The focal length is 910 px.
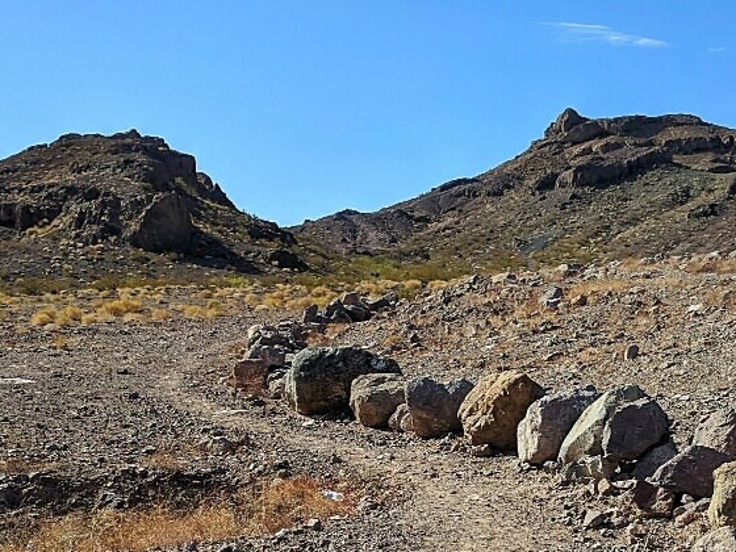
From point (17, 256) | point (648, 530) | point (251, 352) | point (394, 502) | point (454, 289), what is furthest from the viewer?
point (17, 256)

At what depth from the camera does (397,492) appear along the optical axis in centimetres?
911

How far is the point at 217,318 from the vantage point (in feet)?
111

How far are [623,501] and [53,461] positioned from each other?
6470 millimetres

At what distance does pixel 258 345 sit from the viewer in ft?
61.7

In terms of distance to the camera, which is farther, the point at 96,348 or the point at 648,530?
the point at 96,348

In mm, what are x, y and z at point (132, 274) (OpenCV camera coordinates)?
(-14444, -119, 56986)

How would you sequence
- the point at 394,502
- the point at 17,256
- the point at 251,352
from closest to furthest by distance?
the point at 394,502 → the point at 251,352 → the point at 17,256

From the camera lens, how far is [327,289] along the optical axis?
47440mm

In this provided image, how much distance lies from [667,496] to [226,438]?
6.31 metres

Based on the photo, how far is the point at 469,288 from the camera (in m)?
23.4

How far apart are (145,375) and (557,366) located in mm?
9090

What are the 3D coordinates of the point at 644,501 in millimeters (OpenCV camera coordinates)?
(2286, 1862, 7387)

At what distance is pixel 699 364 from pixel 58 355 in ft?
53.2

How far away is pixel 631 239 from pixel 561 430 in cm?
6543

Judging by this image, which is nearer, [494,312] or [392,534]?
[392,534]

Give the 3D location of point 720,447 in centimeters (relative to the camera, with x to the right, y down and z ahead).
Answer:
(309, 150, 780)

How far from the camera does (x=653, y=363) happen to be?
1321 cm

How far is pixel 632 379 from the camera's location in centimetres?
1273

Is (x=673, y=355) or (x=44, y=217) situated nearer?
(x=673, y=355)

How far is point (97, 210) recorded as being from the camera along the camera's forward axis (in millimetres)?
66015

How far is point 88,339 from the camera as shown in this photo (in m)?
26.6

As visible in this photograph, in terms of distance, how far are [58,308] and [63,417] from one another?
1014 inches
